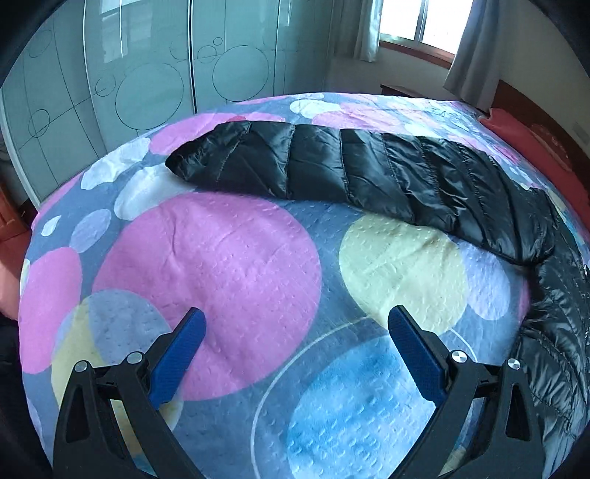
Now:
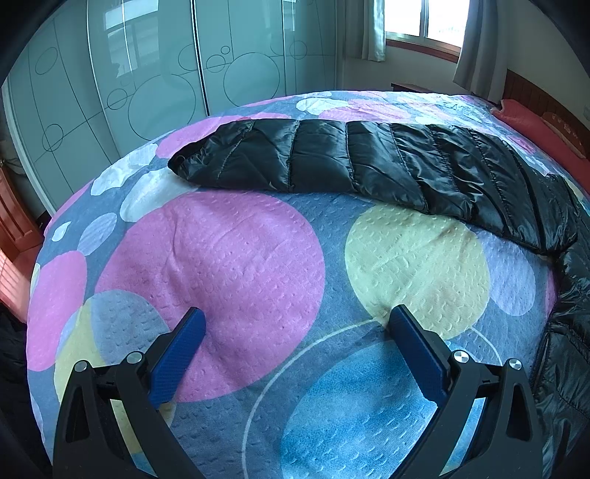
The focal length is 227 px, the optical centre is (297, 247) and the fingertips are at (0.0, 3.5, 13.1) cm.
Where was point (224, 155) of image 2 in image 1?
[222, 156]
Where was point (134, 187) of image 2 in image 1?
[128, 183]
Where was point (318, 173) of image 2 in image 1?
[315, 182]
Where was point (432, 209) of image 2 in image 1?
[418, 221]
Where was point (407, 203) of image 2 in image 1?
[396, 214]
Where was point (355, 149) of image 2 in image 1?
[349, 159]
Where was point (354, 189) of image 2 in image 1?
[348, 200]
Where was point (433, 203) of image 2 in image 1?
[419, 215]
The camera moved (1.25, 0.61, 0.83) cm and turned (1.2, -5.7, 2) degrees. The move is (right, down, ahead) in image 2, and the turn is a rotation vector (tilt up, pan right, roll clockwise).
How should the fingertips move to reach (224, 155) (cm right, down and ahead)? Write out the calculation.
Same point in image 1: (222, 156)
Lens distortion: large, but it has little effect on this depth
With the camera's turn undone = (222, 156) rotated by (-1.2, 5.7, -2) degrees = (244, 166)
Parallax in x = 244 − 224 = 20 px
Pixels from centre = 244 − 297 = -53 px
Depth = (focal length × move right − pixels from centre × move ahead) / parallax = (227 × 1.25 − (-53) × 0.83) / 20 = (283.75 − (-43.99)) / 20 = 327.74 / 20 = 16.4 cm
Right of the camera ≈ -5.9 cm
Down from the camera ≈ -7.4 cm
Offset = (right, down, depth) − fingertips = (-5.9, -7.4, 16.4) − (0.0, 3.5, 13.1) = (-5.9, -10.9, 3.3) cm
Between the fingers? no
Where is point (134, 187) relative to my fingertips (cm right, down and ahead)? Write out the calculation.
Same point in image 1: (128, 183)
Lens distortion: too large to triangulate
Depth by eye ≈ 17.5 cm
Right of the camera ≈ -16.2 cm
Down from the camera ≈ -6.0 cm
Offset = (right, down, depth) − fingertips = (-16.2, -6.0, 17.5) − (0.0, 3.5, 13.1) = (-16.2, -9.5, 4.4) cm
Between the fingers? no
